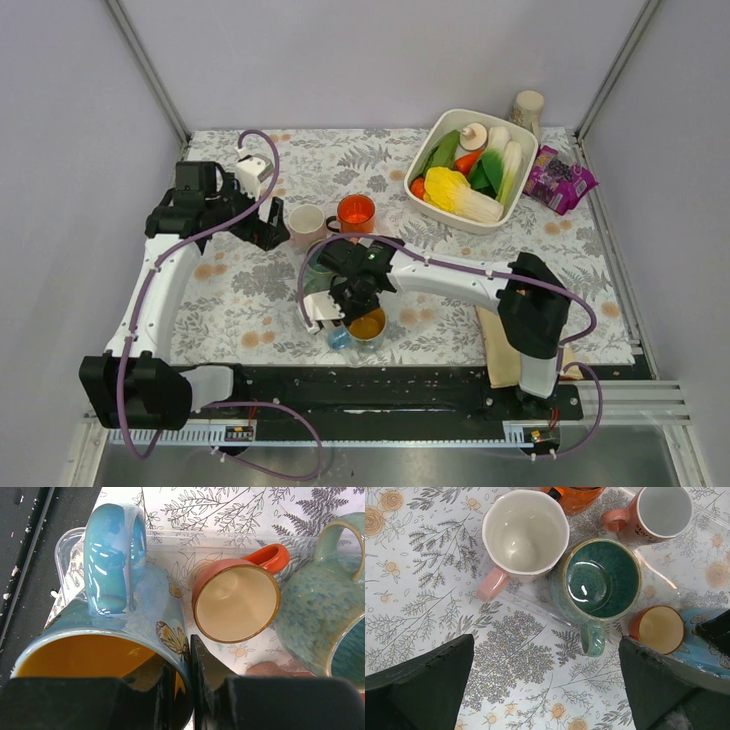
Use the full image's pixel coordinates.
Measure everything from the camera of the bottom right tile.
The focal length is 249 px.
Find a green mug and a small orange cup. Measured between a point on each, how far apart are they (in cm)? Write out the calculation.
Green mug: pixel (602, 578), depth ≈ 34.6 cm
Small orange cup: pixel (660, 629), depth ≈ 31.7 cm
Offset across the image ≈ 9.7 cm
Depth offset = 34.6 − 31.7 = 2.9 cm
Straight-line distance = √(offset across the image² + depth offset²) = √(9.7² + 2.9²) = 10.1 cm
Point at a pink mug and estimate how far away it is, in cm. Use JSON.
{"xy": [662, 509], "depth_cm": 29.3}
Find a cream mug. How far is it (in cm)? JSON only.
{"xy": [524, 535], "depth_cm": 32.2}
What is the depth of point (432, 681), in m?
0.096
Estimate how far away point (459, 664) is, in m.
0.126
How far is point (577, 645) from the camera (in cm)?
35.6
